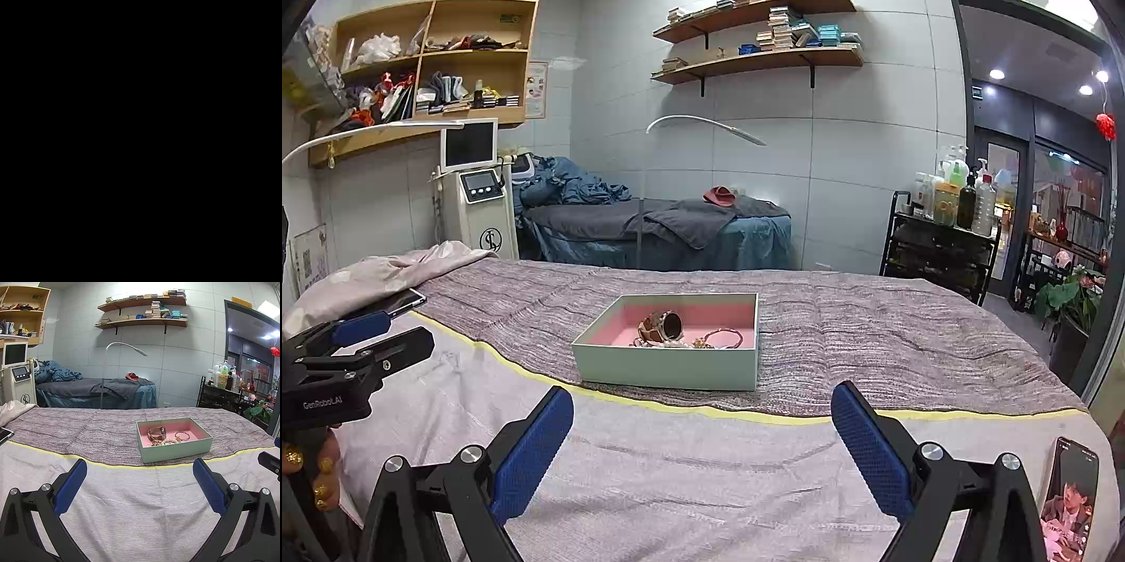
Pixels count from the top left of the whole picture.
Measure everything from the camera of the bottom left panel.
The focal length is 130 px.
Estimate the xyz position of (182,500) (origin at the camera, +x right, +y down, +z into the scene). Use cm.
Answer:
(8.0, 14.8, 20.9)

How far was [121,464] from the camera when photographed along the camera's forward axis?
0.313 meters

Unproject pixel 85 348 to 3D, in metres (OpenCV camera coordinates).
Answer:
(-0.898, -1.194, 1.792)

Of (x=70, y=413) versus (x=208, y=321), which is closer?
(x=70, y=413)

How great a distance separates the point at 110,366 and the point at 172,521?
1.897 metres

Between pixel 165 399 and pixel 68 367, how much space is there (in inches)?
72.52

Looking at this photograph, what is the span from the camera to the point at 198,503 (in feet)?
0.638

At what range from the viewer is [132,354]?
1566 mm

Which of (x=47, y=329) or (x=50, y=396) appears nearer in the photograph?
(x=50, y=396)

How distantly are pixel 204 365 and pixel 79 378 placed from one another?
5.568 feet

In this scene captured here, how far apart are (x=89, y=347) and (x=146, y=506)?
7.204 feet

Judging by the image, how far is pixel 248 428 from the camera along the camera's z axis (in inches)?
19.22

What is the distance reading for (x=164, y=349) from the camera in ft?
4.594

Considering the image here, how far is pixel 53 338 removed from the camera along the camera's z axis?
6.446ft

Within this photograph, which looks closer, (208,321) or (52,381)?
(208,321)

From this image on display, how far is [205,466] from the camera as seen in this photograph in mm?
91

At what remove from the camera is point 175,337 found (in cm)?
128.6
